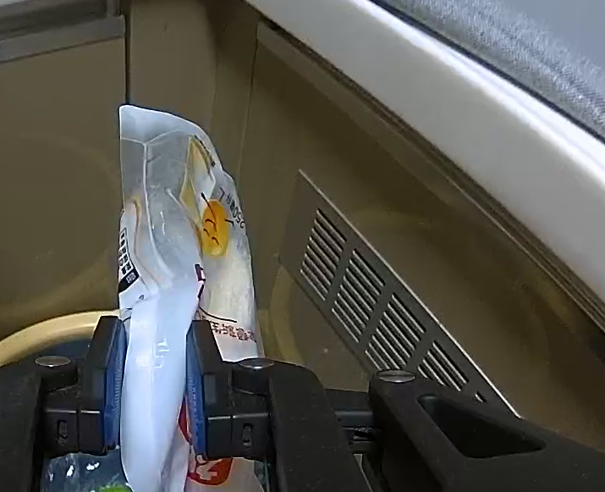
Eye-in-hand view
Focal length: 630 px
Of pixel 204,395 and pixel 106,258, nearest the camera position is pixel 204,395.
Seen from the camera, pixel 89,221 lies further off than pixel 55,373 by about 14.9 inches.
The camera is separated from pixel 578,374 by 10.2 inches.
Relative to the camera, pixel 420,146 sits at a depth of 11.8 inches.
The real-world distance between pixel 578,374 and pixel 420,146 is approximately 5.1 inches.
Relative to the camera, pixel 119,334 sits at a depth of 4.8 inches.
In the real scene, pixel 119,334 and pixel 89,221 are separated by 14.6 inches, point to point.
